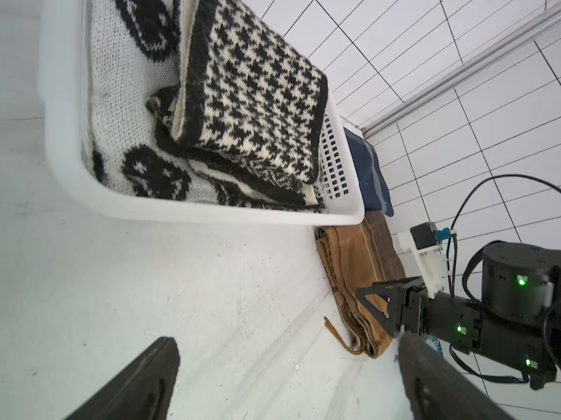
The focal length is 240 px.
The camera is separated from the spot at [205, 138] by 0.217 meters.
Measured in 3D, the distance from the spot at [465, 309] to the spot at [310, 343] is 0.204 meters.
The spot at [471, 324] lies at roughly 0.269 meters from the camera.
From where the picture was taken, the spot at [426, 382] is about 0.077 meters away.
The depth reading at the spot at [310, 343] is 0.361 meters.
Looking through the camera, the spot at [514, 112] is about 0.581 meters away.
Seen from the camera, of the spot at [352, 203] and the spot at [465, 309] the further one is the spot at [352, 203].
